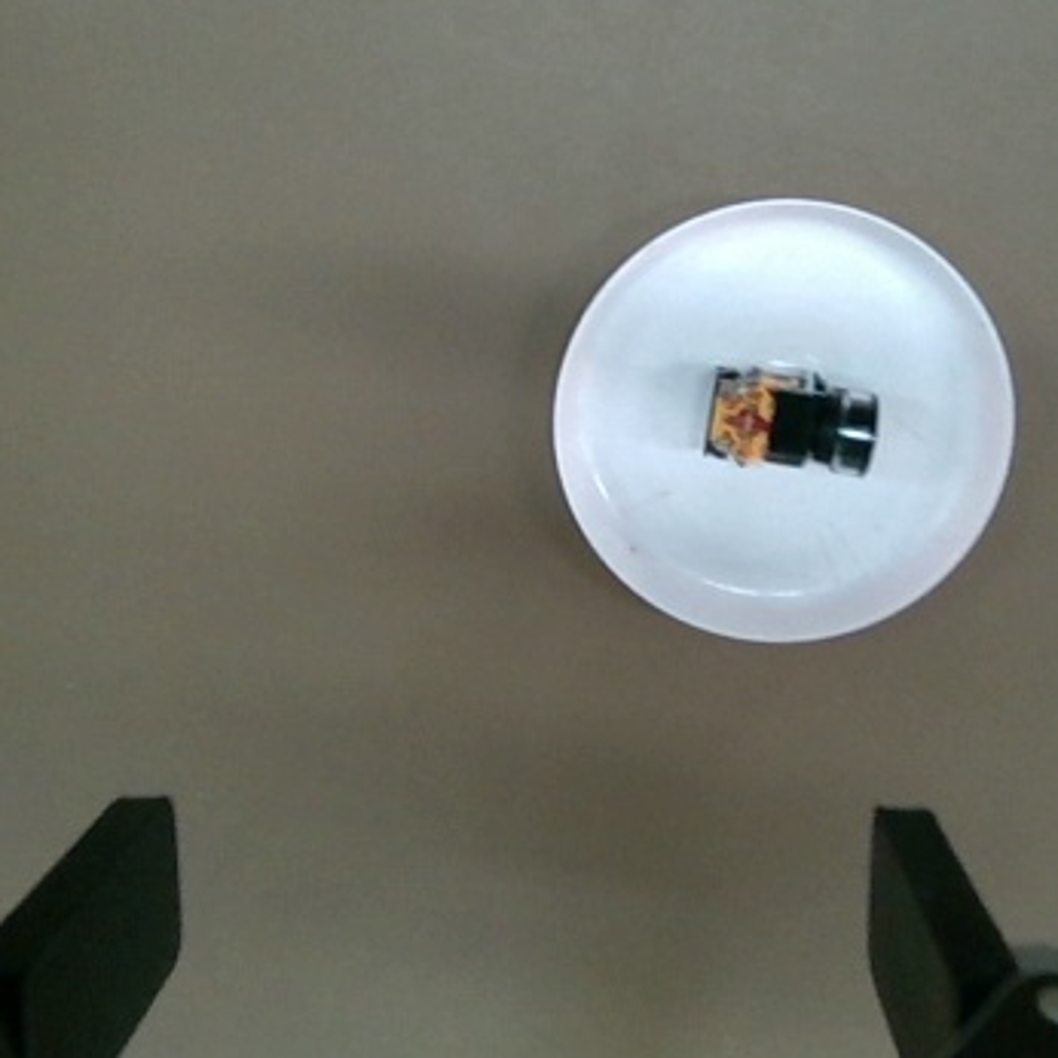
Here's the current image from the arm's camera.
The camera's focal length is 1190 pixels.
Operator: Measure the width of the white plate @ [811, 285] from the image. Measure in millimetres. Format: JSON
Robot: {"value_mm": 185}
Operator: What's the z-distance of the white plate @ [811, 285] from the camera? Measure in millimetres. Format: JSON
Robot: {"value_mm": 476}
